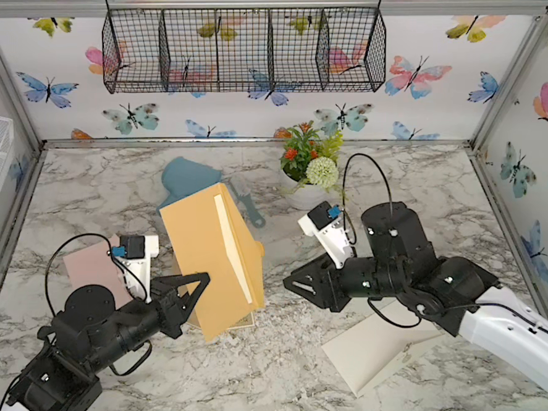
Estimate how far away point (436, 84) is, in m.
1.134
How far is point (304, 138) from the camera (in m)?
1.010
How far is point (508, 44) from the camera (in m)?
1.037
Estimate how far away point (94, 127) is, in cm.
125.3
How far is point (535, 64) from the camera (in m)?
1.047
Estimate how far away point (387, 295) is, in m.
0.629
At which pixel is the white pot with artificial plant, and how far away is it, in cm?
(309, 172), 96.6 cm
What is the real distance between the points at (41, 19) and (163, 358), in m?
0.750
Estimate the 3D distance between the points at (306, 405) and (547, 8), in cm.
91.7
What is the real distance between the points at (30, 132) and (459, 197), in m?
1.096
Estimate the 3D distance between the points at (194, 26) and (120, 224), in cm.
46.9
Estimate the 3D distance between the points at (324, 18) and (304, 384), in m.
0.716
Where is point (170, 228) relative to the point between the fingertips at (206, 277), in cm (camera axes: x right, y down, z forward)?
-5.0, -7.7, -4.1
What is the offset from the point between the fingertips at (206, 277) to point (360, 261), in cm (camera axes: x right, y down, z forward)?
21.9, -3.2, -5.4
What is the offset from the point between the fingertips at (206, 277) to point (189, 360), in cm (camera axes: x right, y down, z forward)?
-4.3, 18.9, 17.4
